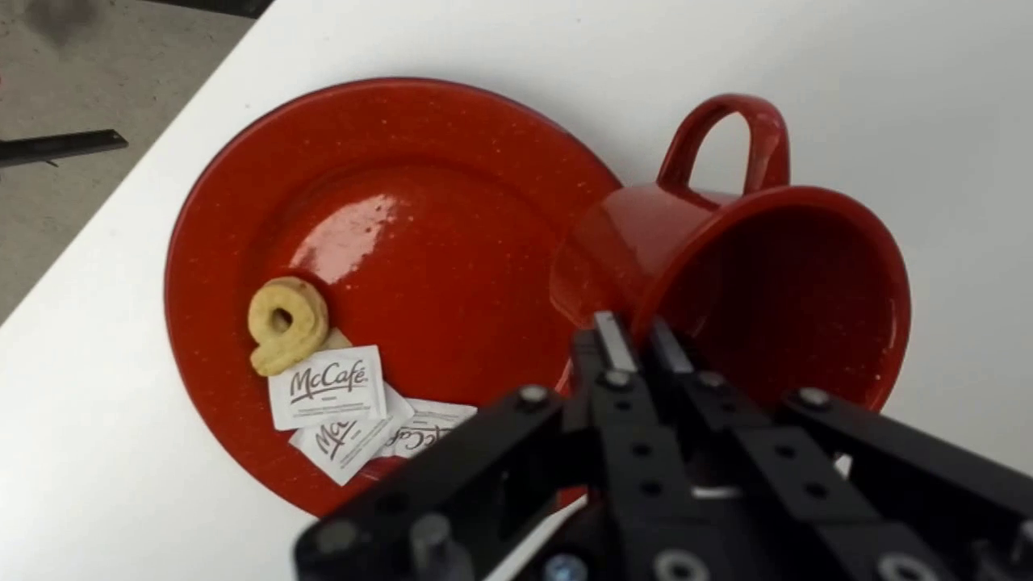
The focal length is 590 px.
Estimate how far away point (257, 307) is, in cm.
31.1
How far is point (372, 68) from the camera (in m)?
0.29
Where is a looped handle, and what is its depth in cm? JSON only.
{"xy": [769, 138], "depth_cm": 17.9}
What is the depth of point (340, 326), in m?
0.33
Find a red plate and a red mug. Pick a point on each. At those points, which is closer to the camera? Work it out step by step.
Red plate: pixel (403, 190), depth ≈ 30.0 cm
Red mug: pixel (765, 267), depth ≈ 22.5 cm
Depths: 22.5 < 30.0
Closer to the camera: red mug
